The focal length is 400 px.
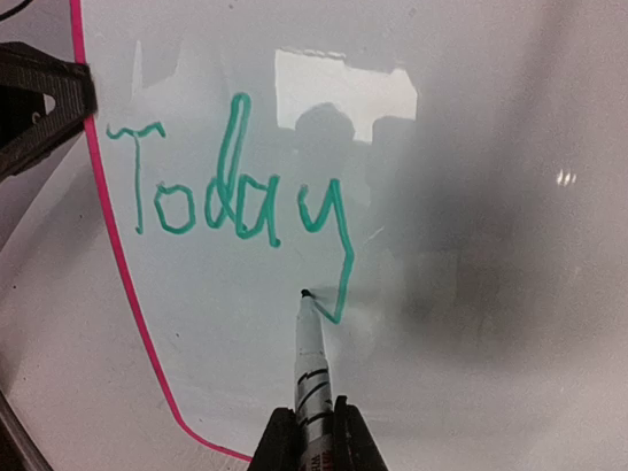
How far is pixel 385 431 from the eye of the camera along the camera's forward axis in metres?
0.179

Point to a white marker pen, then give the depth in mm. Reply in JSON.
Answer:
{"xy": [311, 368], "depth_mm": 105}

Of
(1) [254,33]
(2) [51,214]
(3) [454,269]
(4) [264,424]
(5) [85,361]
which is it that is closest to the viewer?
(1) [254,33]

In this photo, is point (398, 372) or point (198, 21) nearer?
point (198, 21)

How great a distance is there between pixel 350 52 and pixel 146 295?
0.460 feet

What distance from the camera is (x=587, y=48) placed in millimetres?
85

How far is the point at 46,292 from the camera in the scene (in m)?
0.375

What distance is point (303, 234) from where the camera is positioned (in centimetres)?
13.7

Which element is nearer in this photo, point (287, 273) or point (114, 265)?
point (287, 273)

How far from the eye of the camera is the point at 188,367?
0.631 feet

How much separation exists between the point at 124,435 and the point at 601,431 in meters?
0.343

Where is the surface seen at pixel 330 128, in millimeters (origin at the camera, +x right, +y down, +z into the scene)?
(5, -33, 117)

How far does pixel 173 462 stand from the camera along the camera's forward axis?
26.6 cm

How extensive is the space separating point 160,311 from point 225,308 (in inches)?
1.52

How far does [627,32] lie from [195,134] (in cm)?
14.2

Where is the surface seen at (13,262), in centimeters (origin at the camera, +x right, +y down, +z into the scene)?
(-39.3, 3.8, 41.4)

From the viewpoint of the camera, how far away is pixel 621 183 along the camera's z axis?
99mm

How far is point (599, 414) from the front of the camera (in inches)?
5.64
